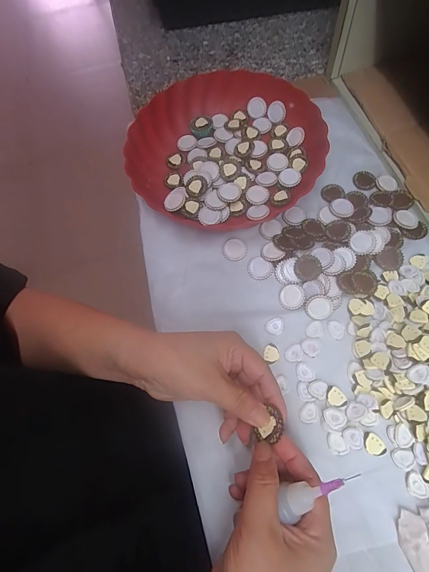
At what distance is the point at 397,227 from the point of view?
1.060ft

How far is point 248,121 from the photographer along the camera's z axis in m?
0.415

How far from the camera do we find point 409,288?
0.299 m

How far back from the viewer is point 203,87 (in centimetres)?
40.6

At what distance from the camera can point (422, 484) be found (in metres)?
0.247

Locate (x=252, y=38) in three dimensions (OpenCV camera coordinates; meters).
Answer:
(0.067, -0.421, 0.476)

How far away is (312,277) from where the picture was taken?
0.310m

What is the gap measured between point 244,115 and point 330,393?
384 millimetres

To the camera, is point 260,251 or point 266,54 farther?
point 266,54

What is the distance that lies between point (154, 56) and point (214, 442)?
0.592 m

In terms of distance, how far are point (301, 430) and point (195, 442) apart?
9.8 cm

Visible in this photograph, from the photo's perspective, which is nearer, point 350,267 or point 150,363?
point 150,363

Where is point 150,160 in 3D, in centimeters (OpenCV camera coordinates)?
(-8.2, -16.7, 39.5)

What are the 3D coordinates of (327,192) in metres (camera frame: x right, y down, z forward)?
(0.145, -0.120, 0.360)

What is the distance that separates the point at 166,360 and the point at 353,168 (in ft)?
1.071

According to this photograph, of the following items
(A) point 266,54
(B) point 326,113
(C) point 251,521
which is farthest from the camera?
(A) point 266,54

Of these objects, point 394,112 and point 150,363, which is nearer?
point 150,363

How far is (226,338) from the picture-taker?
256 mm

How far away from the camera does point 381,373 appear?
27.2cm

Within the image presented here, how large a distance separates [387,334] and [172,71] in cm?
50.9

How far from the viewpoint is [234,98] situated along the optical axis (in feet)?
1.343

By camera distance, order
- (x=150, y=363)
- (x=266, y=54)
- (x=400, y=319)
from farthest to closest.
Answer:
(x=266, y=54), (x=400, y=319), (x=150, y=363)
